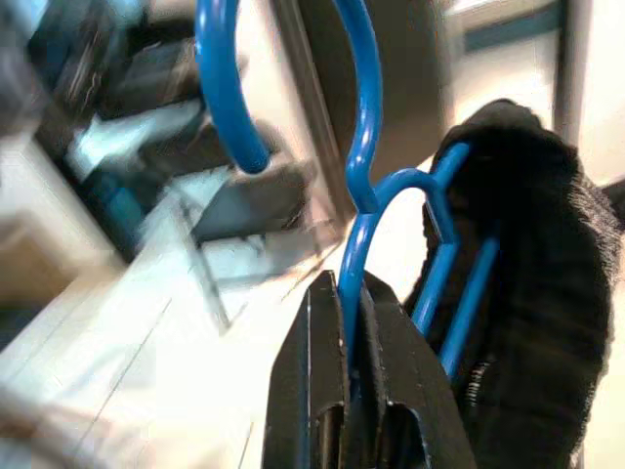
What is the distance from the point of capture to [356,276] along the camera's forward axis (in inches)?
3.50

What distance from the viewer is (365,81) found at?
0.296ft

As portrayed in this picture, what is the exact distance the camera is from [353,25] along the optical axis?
0.089 metres

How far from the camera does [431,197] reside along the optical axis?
5.00 inches

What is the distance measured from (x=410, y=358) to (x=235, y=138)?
5.3 centimetres

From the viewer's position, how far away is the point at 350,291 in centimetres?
8.7

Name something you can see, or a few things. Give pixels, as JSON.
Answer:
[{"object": "blue hanger", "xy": [362, 187]}, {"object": "black garment", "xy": [526, 274]}]

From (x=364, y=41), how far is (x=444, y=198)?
0.061 metres

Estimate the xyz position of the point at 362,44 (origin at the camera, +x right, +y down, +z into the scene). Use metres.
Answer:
(0.011, -0.042, 0.089)

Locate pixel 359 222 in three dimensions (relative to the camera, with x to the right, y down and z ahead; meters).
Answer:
(0.011, -0.002, 0.095)

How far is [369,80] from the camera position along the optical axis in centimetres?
9.0

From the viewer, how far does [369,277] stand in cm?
9.3

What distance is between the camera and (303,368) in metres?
0.071
